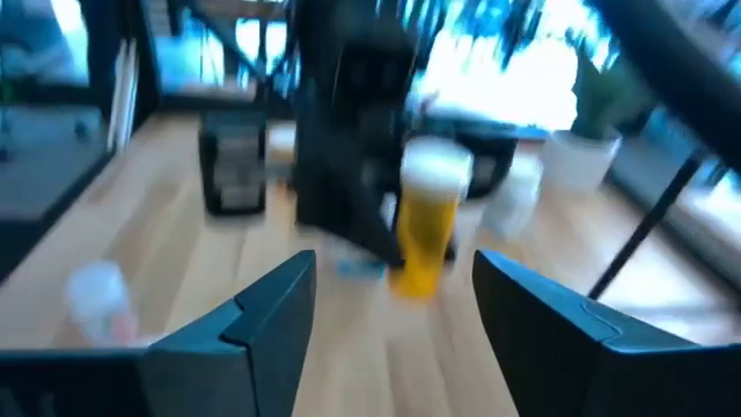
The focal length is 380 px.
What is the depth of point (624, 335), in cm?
6.3
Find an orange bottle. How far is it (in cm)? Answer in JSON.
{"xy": [426, 220], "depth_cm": 13.9}
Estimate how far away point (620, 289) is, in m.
0.403
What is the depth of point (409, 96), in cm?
22.4
